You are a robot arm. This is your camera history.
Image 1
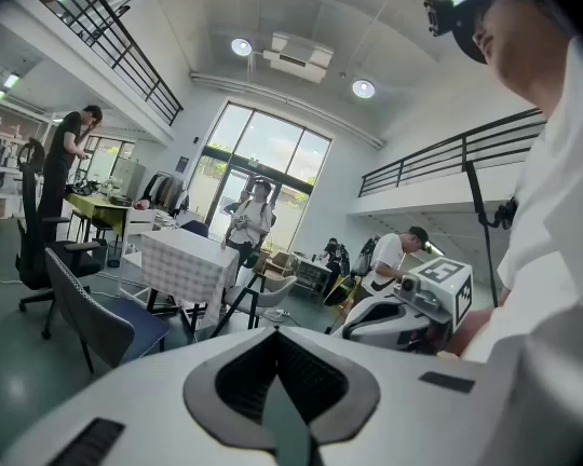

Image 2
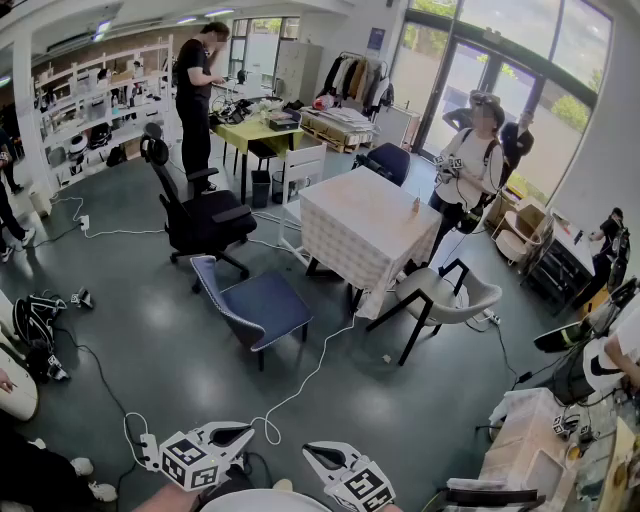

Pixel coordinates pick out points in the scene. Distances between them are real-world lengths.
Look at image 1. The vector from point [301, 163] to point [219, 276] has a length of 14.8 ft.
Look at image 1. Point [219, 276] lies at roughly 3.3 ft from the camera.
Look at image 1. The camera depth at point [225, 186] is 14.7 ft.
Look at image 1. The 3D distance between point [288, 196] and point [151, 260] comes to 13.5 ft.
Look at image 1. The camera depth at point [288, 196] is 15.5 ft.
